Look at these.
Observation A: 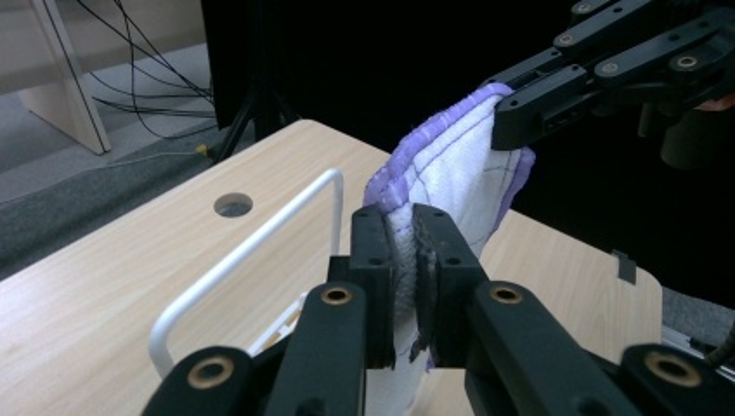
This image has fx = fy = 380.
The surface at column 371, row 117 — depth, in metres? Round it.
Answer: 1.3
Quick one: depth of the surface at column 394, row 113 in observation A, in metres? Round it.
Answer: 1.2
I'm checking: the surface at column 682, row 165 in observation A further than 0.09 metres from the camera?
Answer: yes
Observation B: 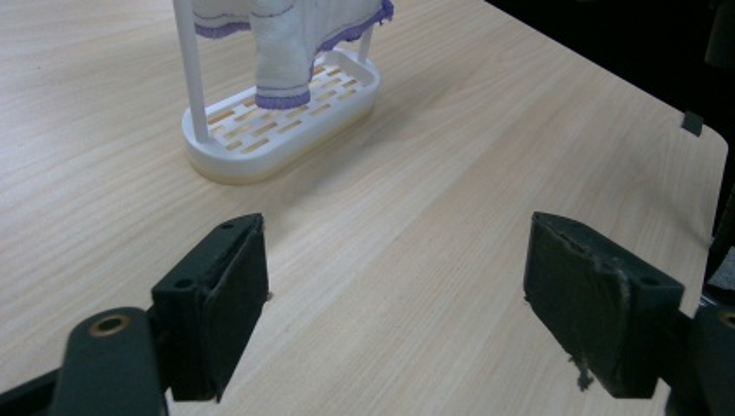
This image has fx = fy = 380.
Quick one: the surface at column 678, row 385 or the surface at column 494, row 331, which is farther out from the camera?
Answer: surface at column 494, row 331
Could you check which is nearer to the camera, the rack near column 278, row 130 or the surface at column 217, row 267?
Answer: surface at column 217, row 267
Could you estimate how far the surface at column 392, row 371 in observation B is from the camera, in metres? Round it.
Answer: 0.2
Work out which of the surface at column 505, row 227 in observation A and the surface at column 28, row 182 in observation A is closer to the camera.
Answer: surface at column 505, row 227 in observation A
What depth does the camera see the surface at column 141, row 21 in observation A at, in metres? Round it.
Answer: 1.4
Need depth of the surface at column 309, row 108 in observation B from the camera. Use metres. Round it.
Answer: 0.3
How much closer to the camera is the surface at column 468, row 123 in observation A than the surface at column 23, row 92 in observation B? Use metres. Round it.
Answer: 0.1
